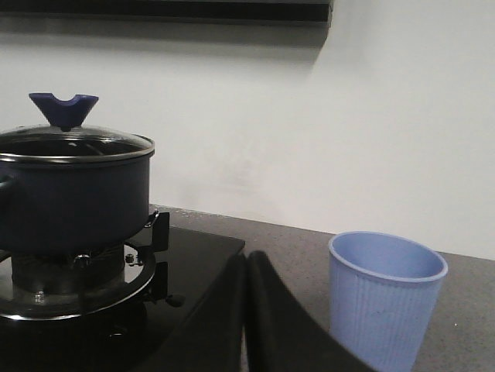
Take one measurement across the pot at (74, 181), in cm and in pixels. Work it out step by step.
True size ≈ 14.9 cm
Edge pixels: (77, 94), (77, 253)
Size in pixels = 253 − 94 = 159 px
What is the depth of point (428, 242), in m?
0.573
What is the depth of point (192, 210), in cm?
64.9
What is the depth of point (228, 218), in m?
0.616
